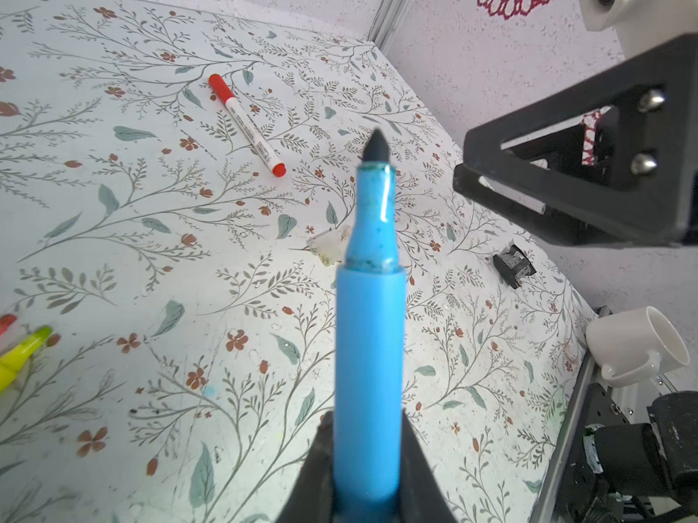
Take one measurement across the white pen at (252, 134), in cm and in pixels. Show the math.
True span ≈ 14.7 cm
Opposite edges: (210, 75), (282, 176)
Apparent span = √((282 − 210)² + (176 − 75)²) = 124 px
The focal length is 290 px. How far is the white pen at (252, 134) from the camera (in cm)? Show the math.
Distance from the camera = focal length × true span / apparent span = 290 × 14.7 / 124 = 34.4 cm
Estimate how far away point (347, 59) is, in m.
0.563
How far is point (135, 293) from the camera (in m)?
0.218
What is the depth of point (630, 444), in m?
0.311
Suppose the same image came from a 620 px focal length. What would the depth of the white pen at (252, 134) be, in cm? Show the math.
Distance from the camera = focal length × true span / apparent span = 620 × 14.7 / 124 = 73.5 cm
